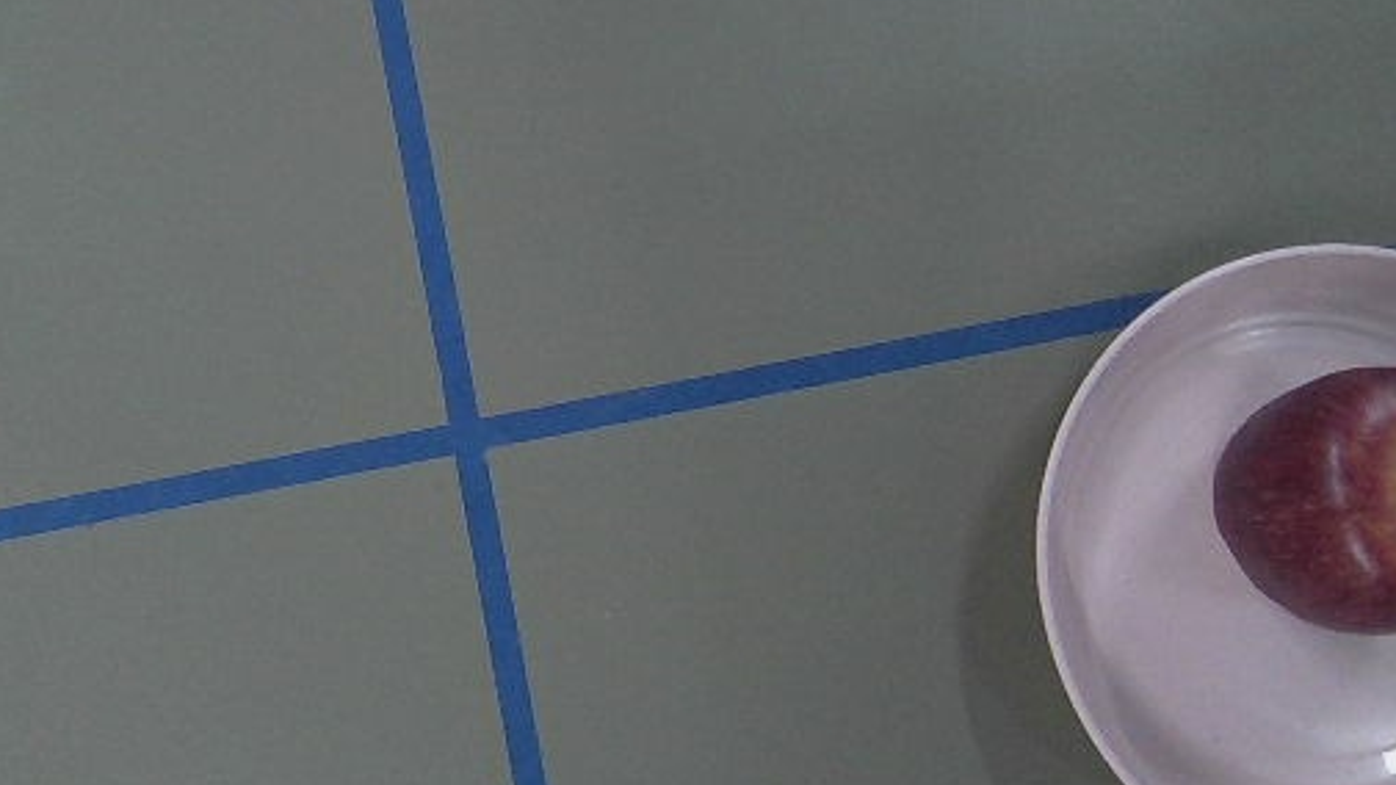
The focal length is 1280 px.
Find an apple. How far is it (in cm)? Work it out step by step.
Position in the image: (1331, 474)
Endpoints: (1329, 374), (1329, 626)
Size in pixels = 626 - 374 = 252 px
Physical size ~ 7.1 cm
Distance = focal length * physical size / size in pixels = 1280 * 7.1 / 252 = 36.1 cm
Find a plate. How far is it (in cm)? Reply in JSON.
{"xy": [1275, 736], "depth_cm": 39.9}
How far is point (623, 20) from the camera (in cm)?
43.4
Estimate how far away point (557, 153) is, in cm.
42.8
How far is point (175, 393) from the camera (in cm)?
41.6
